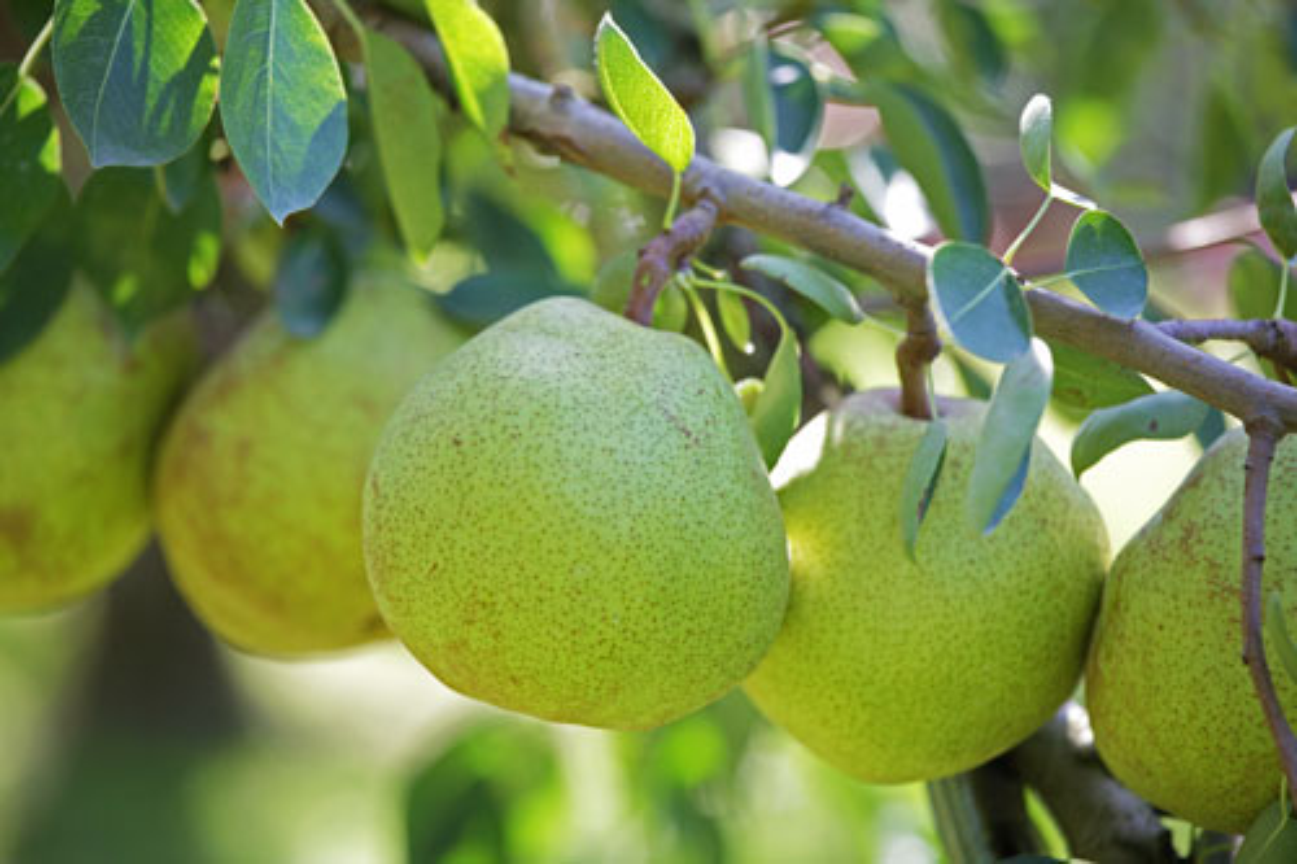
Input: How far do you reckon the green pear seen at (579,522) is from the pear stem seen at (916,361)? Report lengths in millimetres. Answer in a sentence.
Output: The direct distance between the green pear seen at (579,522) and the pear stem seen at (916,361) works out to 99 mm.
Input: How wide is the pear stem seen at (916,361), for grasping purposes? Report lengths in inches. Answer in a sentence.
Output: The span of the pear stem seen at (916,361) from edge to edge is 0.3 in.
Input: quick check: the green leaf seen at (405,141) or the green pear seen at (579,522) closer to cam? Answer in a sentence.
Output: Looking at the green leaf seen at (405,141) and the green pear seen at (579,522), the camera sits closer to the green pear.
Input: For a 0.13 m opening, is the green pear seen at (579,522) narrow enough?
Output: Yes.
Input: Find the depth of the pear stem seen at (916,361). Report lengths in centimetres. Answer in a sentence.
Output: The distance from the camera to the pear stem seen at (916,361) is 47.9 cm.
